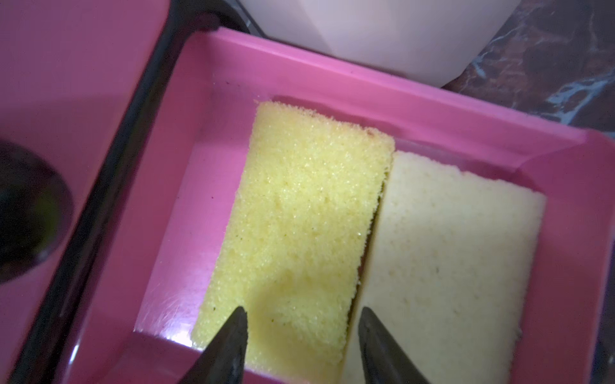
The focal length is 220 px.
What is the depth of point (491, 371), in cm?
9.3
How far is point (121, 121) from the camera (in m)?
0.07
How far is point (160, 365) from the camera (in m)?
0.11
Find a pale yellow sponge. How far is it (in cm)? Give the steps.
Location: (317, 162)
Edge pixels: (227, 225), (360, 263)
Span in the image = sqrt((360 - 227)^2 + (263 - 225)^2) = 138 px
True span ≈ 6.4 cm
Depth = focal length * true span / span in the image = 220 * 6.4 / 138 = 10.2 cm
